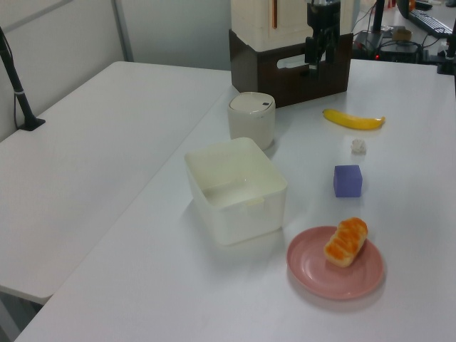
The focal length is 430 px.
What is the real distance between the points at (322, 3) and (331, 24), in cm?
5.7
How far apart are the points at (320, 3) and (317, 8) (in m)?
0.033
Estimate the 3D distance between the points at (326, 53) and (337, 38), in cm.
4.2
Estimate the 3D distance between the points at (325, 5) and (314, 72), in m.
0.152
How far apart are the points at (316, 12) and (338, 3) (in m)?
0.058
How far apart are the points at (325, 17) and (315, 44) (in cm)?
6.1
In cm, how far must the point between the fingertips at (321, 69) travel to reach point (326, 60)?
4.4
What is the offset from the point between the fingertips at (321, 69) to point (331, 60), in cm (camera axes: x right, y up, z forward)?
2.9, 2.8, 1.8
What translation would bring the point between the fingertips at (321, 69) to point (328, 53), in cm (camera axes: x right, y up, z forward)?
1.9, 4.3, 1.4
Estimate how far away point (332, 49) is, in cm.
108.8
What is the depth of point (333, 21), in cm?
98.0
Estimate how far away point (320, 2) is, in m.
0.948
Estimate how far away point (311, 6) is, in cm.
98.9
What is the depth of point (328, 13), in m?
0.965
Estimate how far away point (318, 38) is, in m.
0.998
